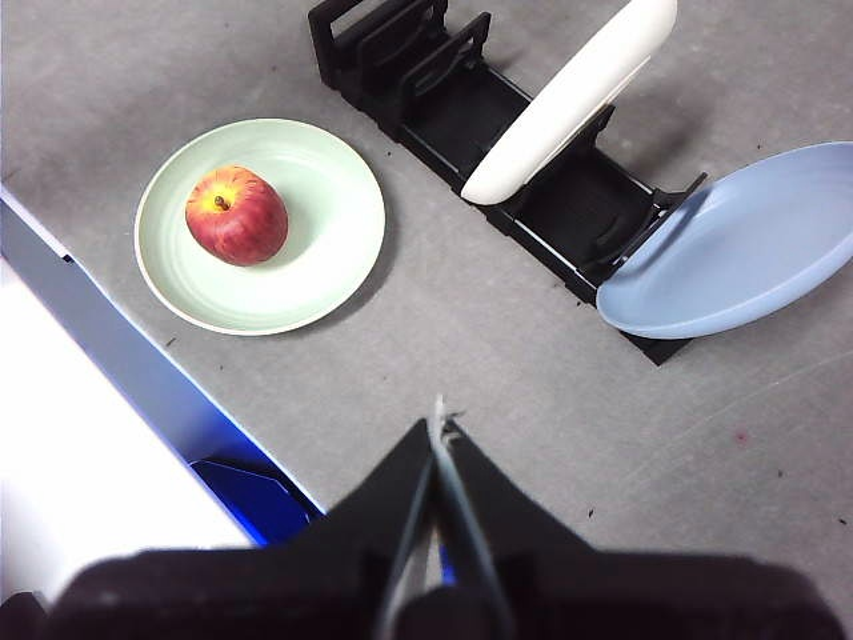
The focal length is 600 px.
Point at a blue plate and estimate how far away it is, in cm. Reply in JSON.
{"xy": [747, 246], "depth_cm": 43.1}
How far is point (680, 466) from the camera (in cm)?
45.5
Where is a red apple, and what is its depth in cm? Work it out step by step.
Location: (237, 215)
Opposite edges: (204, 250), (269, 186)
Size in pixels = sqrt((269 - 204)^2 + (250 - 186)^2) = 91 px
Real size ≈ 6.8 cm
Distance from the camera = focal length * real size / size in pixels = 600 * 6.8 / 91 = 44.8 cm
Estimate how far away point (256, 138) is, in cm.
52.7
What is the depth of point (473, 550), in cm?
8.5
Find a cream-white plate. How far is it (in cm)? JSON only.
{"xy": [573, 94], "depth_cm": 34.8}
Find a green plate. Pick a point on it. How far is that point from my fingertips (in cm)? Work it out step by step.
Where the fingertips would meet: pixel (436, 434), depth ≈ 13.4 cm
Green plate: pixel (321, 227), depth ≈ 51.5 cm
Forward = object depth - fingertip depth = 51.5 - 13.4 = 38.1 cm
Right of the fingertips ≈ -9.9 cm
Down from the fingertips ≈ -10.4 cm
Distance = sqrt(forward^2 + right^2 + down^2) = sqrt(38.1^2 + (-9.9)^2 + (-10.4)^2) = 40.7 cm
